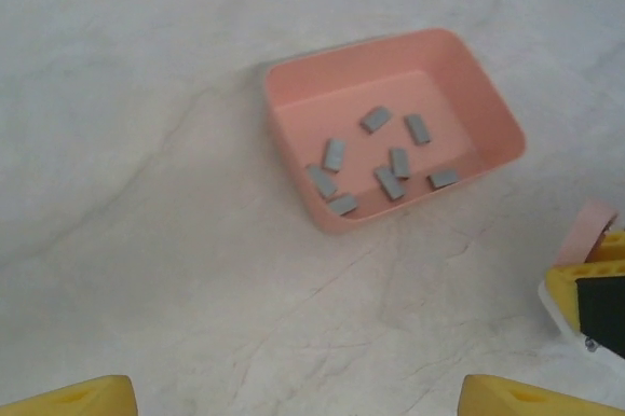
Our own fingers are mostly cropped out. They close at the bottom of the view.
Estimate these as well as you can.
<question>Is 50 cm more than the distance from the fingertips to the tray at pixel (503, 126)?</question>
<answer>Yes</answer>
